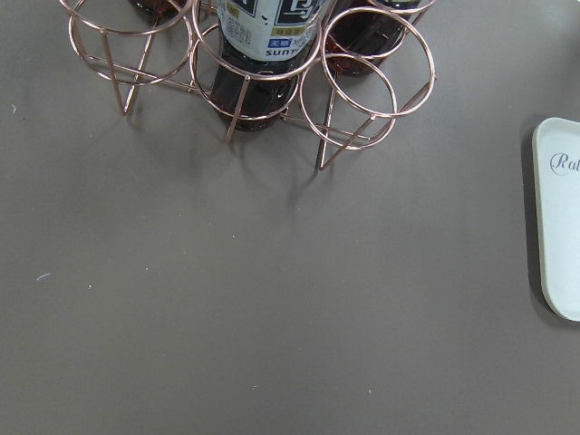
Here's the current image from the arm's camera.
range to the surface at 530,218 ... 17.5 inches.
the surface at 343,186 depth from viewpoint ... 15.6 inches.
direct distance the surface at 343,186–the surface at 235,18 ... 7.4 inches.
